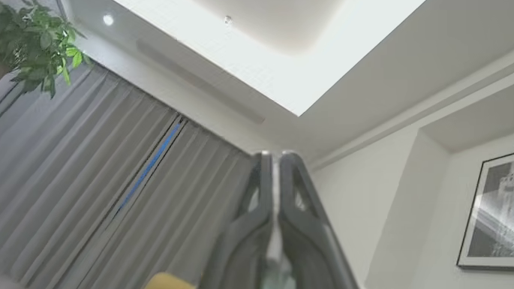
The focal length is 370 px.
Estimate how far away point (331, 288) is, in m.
0.065
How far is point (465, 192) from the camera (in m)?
2.030
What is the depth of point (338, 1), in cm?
223.9
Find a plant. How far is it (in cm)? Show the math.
Position in the image: (28, 47)
Opposite edges: (5, 67), (50, 8)
Size in the image = √((50 - 5)² + (67 - 8)²) = 74 px
True size ≈ 57.3 cm
Distance = focal length · true size / size in the image = 370 · 57.3 / 74 = 286.5 cm
